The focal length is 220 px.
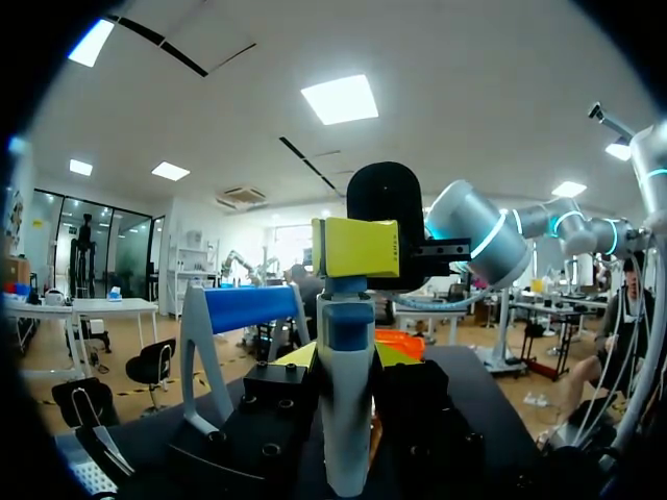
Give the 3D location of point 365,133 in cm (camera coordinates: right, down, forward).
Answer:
(23.9, -147.7, 226.2)

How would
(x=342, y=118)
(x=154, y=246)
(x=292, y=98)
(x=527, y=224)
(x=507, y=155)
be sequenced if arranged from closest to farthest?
(x=527, y=224) < (x=292, y=98) < (x=342, y=118) < (x=507, y=155) < (x=154, y=246)

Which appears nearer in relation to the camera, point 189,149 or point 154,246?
point 189,149

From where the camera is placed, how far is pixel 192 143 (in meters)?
2.047

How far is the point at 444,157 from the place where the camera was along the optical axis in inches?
102.47

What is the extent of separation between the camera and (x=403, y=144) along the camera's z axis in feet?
7.925

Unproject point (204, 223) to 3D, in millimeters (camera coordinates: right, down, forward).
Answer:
(-3267, -879, 4386)

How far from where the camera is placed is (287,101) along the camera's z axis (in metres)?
1.676

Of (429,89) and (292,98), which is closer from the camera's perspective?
(429,89)

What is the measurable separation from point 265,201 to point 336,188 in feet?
5.654

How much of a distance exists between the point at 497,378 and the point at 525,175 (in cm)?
301.5

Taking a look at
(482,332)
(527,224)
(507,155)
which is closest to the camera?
(527,224)

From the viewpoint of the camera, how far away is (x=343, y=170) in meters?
3.199

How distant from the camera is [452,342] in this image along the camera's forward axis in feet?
6.228

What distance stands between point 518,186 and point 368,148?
112.05 inches

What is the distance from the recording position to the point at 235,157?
2.616 meters

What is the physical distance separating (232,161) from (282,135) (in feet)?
3.355

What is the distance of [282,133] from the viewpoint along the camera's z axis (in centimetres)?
220.9

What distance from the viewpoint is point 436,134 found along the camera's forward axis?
2118mm

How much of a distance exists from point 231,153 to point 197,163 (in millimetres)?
663

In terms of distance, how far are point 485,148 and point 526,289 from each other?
13.083 feet

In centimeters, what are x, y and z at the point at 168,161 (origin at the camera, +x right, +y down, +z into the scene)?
(-268.1, -150.8, 230.8)

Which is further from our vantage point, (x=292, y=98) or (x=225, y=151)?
(x=225, y=151)
